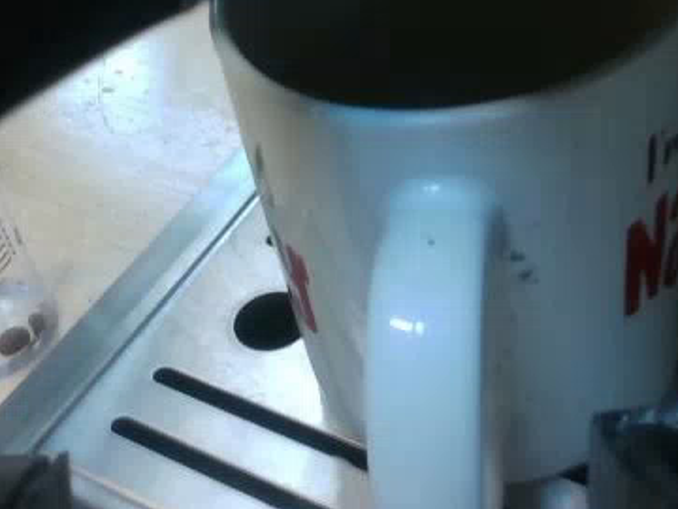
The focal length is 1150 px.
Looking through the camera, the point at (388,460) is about 0.16 metres away.
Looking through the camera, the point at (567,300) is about 0.19 metres away.
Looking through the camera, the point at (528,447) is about 0.21 metres away.
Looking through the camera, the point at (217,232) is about 0.29 metres away.
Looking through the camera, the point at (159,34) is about 0.46 metres away.
